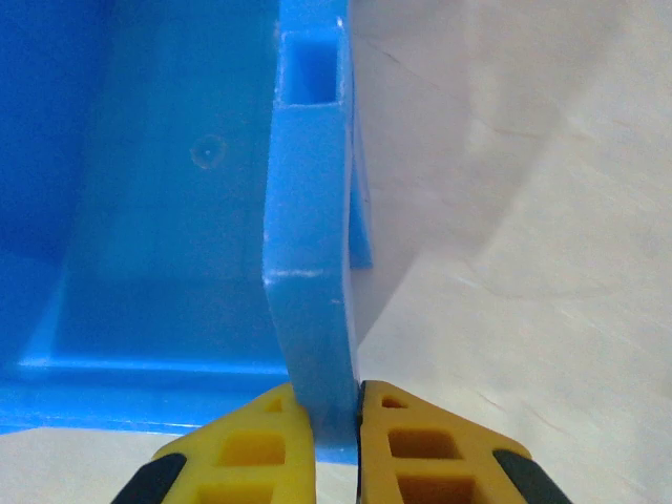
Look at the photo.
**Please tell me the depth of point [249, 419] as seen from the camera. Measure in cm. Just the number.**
7.3

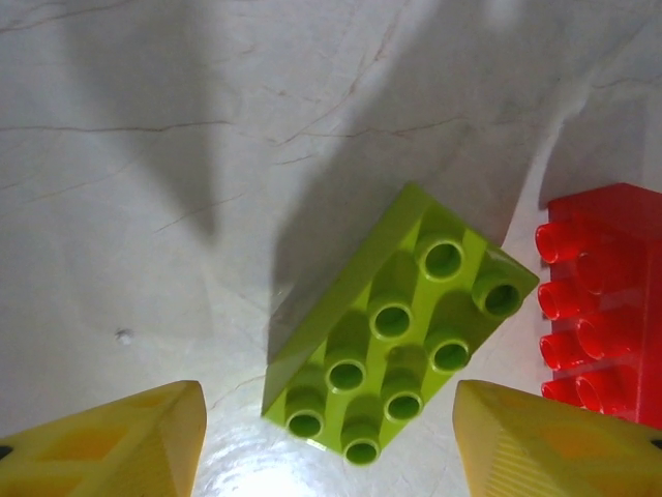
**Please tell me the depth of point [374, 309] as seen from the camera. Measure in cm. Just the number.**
8.3

